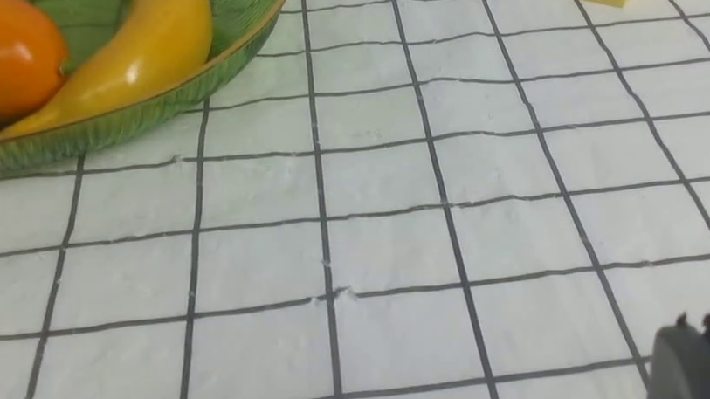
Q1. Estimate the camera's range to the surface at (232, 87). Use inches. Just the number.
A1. 14.8

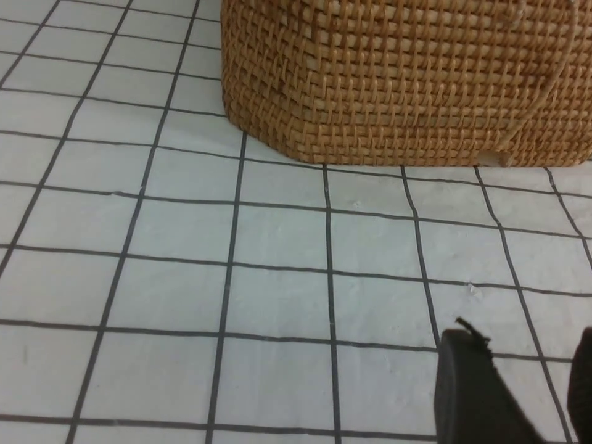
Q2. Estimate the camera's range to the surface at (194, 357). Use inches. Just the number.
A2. 9.1

